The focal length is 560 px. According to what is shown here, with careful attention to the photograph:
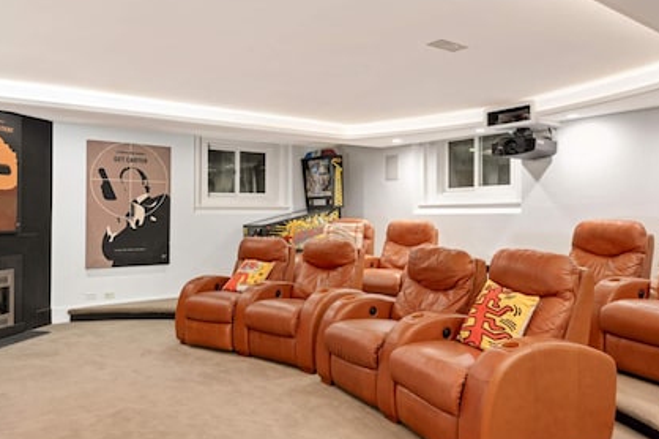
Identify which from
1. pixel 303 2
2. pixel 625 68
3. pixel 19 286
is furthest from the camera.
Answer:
pixel 19 286

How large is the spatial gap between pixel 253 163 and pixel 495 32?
4.96 meters

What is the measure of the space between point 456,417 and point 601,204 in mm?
4005

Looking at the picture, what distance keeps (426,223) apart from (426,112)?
1.28 meters

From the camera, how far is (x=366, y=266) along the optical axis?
683 cm

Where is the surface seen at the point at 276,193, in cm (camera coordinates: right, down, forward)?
(-79, -39, 828)

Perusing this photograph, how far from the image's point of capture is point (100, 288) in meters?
6.61

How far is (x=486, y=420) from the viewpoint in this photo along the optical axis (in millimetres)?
2491

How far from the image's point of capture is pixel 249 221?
26.0 ft

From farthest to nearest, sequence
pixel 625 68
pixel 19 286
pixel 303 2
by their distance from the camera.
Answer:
pixel 19 286, pixel 625 68, pixel 303 2

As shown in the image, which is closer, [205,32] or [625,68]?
[205,32]

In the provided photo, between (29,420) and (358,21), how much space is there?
314 centimetres

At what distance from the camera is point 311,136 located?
23.4 feet

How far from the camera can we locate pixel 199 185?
7451 mm

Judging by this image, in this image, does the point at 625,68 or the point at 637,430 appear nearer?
the point at 637,430

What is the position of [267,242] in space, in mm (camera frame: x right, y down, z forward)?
(-614, 223, 5440)

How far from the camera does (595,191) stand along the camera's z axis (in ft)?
19.2

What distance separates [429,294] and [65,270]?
177 inches

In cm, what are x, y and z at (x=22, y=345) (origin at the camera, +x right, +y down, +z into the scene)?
(-291, 119, 522)

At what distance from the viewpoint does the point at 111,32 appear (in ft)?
11.8

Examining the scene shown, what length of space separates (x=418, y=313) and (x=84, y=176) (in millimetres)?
4650

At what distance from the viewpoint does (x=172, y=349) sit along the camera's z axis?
5017 millimetres

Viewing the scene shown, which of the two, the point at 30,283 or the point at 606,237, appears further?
the point at 30,283
